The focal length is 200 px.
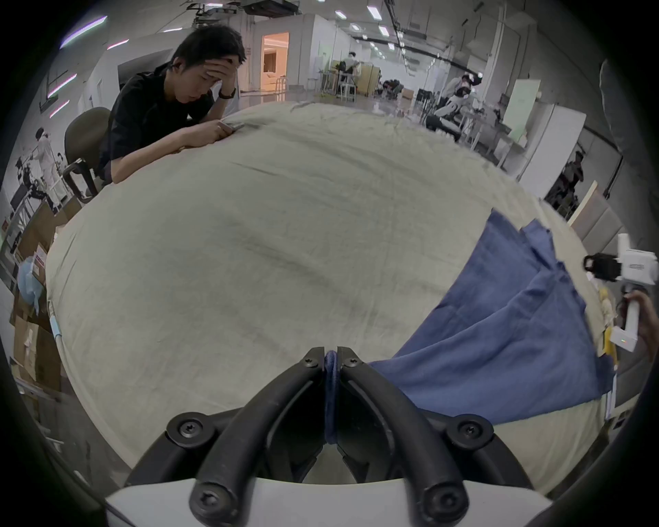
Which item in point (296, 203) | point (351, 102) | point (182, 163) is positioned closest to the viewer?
point (296, 203)

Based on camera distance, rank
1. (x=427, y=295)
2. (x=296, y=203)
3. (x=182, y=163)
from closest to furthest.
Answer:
1. (x=427, y=295)
2. (x=296, y=203)
3. (x=182, y=163)

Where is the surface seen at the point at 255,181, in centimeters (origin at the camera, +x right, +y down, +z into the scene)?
(-10.3, -11.4, 24.2)

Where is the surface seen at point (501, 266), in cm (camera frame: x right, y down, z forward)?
(23.8, 0.3, 20.3)

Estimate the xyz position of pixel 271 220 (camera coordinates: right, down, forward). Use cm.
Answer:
(-6.2, -4.6, 19.9)

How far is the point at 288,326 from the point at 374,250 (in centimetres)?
11.0

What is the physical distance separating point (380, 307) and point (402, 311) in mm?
20

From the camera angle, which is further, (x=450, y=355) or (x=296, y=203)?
(x=296, y=203)

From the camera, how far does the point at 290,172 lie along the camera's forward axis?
0.266 meters

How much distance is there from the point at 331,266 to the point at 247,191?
15.2cm

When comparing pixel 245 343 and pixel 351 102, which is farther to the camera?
pixel 351 102

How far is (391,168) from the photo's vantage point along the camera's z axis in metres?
0.315

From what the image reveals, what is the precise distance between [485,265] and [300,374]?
25.2 cm

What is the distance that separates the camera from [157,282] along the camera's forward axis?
13.9cm

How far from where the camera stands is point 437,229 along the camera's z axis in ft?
0.747

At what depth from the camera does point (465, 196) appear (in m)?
0.310

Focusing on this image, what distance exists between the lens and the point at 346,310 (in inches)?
5.95

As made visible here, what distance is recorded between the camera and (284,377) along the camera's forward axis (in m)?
0.075

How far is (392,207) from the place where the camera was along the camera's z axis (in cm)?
24.0

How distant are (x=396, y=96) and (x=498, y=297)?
7.314 meters

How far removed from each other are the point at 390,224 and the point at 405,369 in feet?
0.516

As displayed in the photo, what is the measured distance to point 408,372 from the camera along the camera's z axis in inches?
4.80
